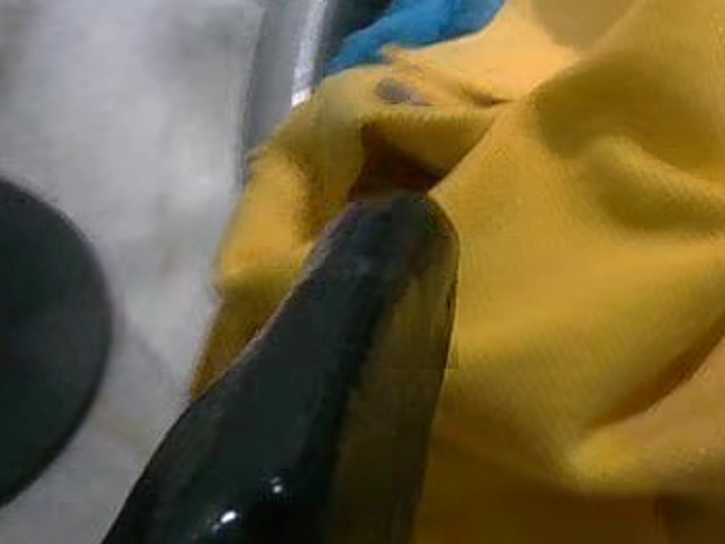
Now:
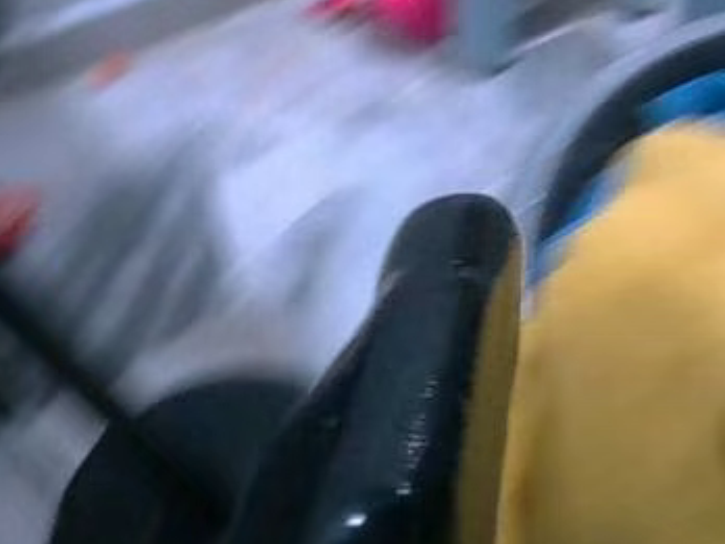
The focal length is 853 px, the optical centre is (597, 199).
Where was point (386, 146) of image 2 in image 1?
out of view
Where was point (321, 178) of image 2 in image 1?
out of view
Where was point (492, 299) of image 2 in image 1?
on the gripper
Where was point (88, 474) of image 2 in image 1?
out of view
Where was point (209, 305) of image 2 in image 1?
out of view
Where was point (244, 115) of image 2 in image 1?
out of view
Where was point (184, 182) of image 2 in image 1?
out of view
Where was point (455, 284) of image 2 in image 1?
on the gripper
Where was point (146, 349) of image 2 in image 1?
out of view
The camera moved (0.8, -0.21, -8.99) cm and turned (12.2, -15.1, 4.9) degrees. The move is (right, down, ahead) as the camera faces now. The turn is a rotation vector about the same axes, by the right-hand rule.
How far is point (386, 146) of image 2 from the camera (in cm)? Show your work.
Match in image 1: out of view, so can't triangulate
Estimated depth ≈ 111.2 cm
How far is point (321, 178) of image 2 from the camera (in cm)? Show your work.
Match in image 1: out of view, so can't triangulate
Estimated depth ≈ 107.1 cm
